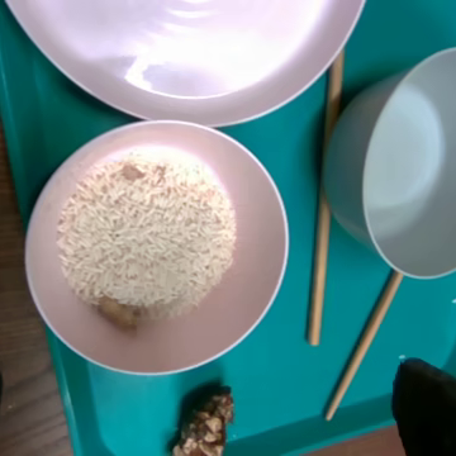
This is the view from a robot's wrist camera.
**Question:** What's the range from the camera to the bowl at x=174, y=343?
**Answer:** Estimated at 8.4 inches.

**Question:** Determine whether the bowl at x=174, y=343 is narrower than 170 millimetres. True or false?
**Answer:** True

